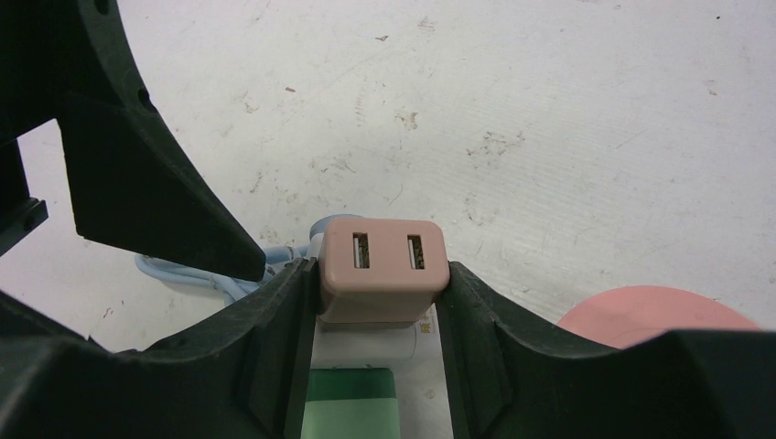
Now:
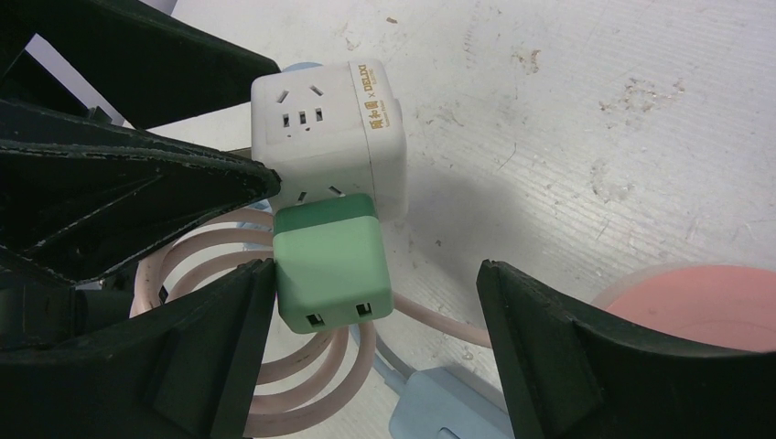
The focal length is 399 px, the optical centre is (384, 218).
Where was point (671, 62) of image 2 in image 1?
[513, 121]
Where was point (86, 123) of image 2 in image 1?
moved
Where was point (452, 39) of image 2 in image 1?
[344, 104]
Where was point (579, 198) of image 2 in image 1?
[458, 224]
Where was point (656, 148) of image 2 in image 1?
[511, 181]
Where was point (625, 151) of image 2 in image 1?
[489, 184]
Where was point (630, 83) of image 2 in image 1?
[487, 135]
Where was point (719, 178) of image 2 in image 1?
[558, 200]
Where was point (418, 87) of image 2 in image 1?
[314, 142]
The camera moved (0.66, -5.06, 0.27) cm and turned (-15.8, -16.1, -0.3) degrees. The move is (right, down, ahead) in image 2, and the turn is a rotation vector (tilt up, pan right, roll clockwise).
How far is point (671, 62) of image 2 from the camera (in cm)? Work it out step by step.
Match in image 1: (513, 121)
Lens distortion: small
With the camera's turn undone = (513, 121) rotated by (15.8, 16.1, 0.3) degrees = (683, -35)
Parallax in y = -35 - 62 = -97 px
Pixels from centre = -35 - 218 = -253 px
Depth = (focal length * move down - pixels from centre * move ahead) / parallax = (399 * (-5.06) - (-253) * 0.27) / (-97) = (-2018.94 - (-68.31)) / (-97) = -1950.63 / (-97) = 20.1 cm
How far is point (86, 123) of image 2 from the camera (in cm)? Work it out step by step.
Match in image 1: it moved, so can't triangulate
Estimated depth: about 11.3 cm
